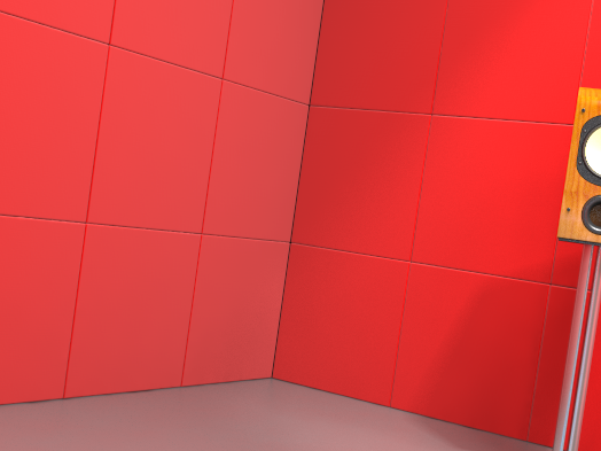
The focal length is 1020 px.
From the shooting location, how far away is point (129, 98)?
296 cm

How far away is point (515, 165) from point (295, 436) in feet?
3.72

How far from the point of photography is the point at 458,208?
3.33 meters

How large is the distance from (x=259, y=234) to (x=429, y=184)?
62 cm

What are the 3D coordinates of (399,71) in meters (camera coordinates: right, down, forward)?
(0.34, -0.53, 3.50)

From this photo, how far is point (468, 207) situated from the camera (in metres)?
3.31

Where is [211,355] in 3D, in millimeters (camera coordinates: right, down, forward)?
(-296, 434, 3407)

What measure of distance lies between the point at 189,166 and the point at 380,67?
2.61 feet

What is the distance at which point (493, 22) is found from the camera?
331 cm

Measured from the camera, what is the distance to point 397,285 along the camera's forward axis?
344 cm

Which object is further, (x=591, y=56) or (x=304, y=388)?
(x=304, y=388)

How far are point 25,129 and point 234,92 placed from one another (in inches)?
33.6

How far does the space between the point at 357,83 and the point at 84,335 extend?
1329 mm

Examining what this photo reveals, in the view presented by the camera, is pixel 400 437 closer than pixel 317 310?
Yes

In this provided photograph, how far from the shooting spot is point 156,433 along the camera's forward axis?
2.62 metres

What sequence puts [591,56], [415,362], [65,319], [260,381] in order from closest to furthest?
[65,319] < [591,56] < [415,362] < [260,381]

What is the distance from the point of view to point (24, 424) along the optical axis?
8.34 ft

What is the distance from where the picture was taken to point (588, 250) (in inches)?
101

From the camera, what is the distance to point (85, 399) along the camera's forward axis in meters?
2.92

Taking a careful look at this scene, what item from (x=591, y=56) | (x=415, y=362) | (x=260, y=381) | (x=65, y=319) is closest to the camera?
(x=65, y=319)

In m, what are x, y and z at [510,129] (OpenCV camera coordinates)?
(0.68, -0.31, 3.25)

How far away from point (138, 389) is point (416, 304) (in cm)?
96

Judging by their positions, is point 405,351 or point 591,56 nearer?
point 591,56
